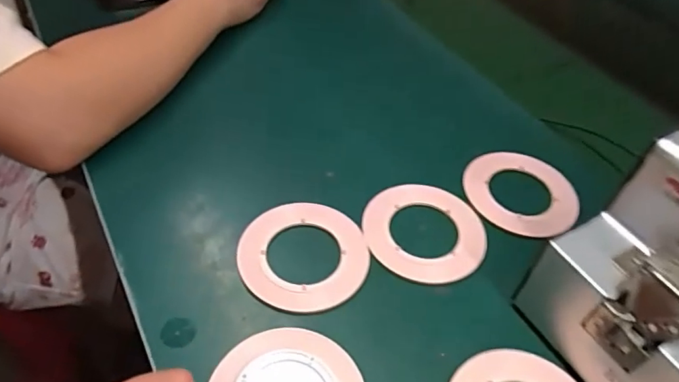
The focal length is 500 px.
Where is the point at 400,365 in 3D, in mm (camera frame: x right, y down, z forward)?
(43, 123, 354)

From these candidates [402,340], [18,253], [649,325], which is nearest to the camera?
[649,325]

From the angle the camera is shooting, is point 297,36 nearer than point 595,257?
No

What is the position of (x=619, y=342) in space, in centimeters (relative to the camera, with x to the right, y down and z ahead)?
(16.9, 9.2, 30.5)

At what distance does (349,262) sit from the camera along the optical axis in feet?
1.31

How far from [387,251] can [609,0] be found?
71.3cm

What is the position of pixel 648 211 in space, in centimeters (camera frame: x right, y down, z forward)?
(20.0, 1.3, 32.7)

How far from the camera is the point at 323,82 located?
65.1cm

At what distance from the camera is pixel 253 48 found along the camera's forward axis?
24.43 inches

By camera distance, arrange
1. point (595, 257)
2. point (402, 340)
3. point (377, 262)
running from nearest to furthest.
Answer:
point (595, 257) → point (402, 340) → point (377, 262)

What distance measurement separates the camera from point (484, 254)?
16.32 inches

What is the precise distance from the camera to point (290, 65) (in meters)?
0.64

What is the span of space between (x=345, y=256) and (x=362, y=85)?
31.6cm

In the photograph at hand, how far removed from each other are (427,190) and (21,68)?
34.9 cm

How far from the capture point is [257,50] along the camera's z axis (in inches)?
24.52

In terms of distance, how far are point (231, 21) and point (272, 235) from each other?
314 mm

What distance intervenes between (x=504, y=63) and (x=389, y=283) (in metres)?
0.59

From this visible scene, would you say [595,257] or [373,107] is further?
[373,107]

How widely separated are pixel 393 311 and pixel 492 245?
0.11m

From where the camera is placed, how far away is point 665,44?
883mm

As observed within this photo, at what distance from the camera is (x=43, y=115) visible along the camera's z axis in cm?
40.9

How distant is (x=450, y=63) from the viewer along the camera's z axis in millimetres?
639
